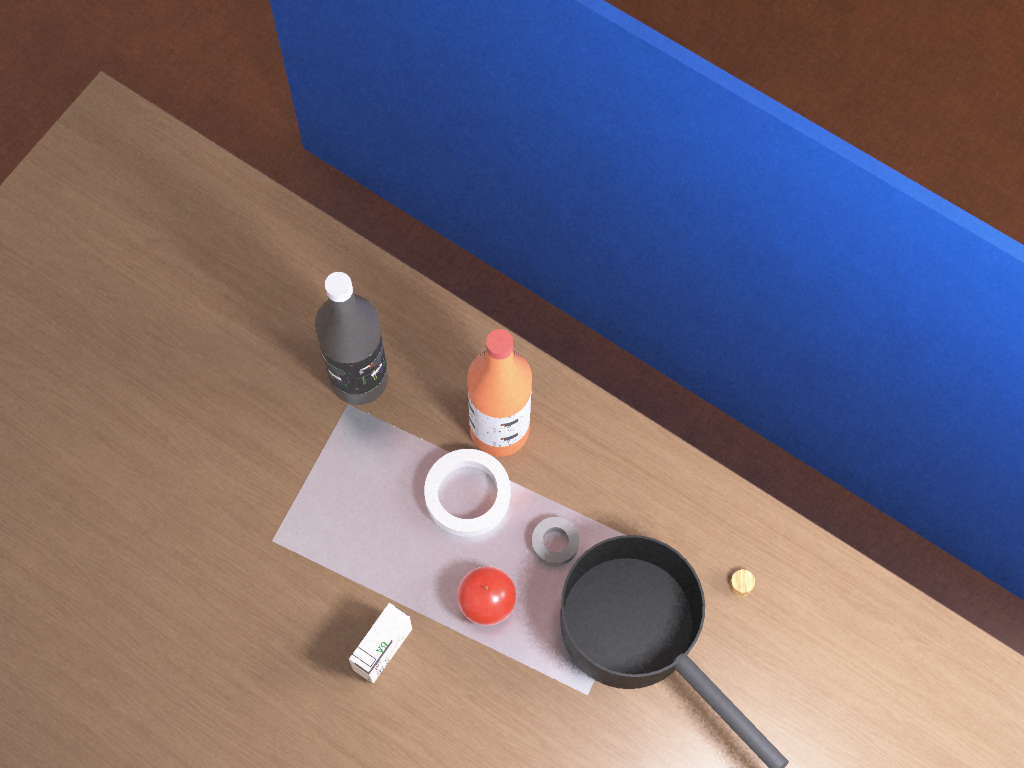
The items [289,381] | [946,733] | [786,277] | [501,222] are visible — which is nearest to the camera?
[946,733]

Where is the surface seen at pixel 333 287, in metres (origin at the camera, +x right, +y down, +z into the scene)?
(-0.201, -0.109, 1.898)

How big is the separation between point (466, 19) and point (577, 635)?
87.3 cm

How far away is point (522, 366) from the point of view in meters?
1.96

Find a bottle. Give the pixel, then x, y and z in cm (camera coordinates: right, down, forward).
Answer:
(351, 343), at (-18.9, -4.8, 198.4)

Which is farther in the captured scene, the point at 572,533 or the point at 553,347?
the point at 553,347

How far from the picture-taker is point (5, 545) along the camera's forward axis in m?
2.10

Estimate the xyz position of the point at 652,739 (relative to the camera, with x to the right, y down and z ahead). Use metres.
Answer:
(0.169, 0.427, 2.025)

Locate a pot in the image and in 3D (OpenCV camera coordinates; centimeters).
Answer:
(644, 625), at (16.2, 29.6, 206.8)

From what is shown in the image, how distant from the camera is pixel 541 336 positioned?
302.9cm

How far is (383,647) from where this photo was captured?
6.515 ft

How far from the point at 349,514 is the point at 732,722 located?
54.3 cm

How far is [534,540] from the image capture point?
2088 mm

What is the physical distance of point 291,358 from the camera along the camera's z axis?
2190 mm

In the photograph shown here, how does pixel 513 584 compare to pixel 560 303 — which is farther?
pixel 560 303

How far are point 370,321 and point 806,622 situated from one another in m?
0.65

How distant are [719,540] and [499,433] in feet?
1.02

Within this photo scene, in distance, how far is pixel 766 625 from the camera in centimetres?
207.3

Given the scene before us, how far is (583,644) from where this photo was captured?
2.06 metres
